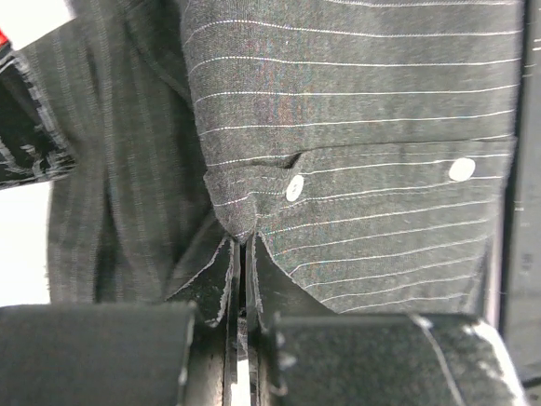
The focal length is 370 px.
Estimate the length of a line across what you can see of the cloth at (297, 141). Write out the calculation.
True size ≈ 25.8 cm
Opposite edges: (74, 141), (512, 141)
Size in pixels = 512 - 74 = 438 px
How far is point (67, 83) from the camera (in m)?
0.18
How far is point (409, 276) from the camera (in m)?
0.22
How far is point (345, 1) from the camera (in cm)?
18.0
